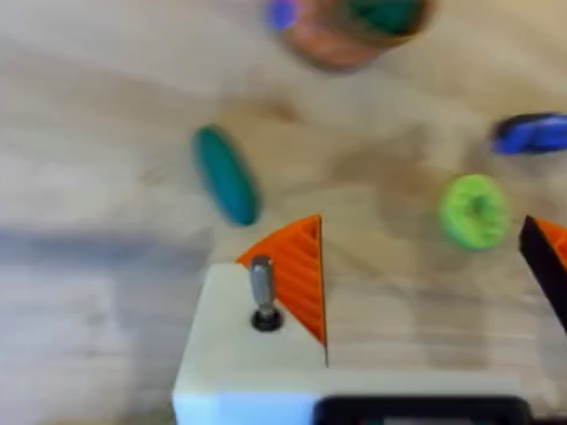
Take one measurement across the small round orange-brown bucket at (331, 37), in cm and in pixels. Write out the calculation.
True span ≈ 12.5 cm
Edges: (281, 35), (414, 35)
Span in the image = 414 - 281 = 133 px
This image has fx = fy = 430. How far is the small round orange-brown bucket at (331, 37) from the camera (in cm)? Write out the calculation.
Distance = focal length · true span / span in the image = 430 · 12.5 / 133 = 40.4 cm
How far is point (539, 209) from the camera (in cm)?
59.2
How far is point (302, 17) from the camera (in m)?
0.376
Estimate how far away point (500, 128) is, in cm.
56.0
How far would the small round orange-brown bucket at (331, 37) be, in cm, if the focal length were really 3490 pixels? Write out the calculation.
Distance = focal length · true span / span in the image = 3490 · 12.5 / 133 = 328.0 cm
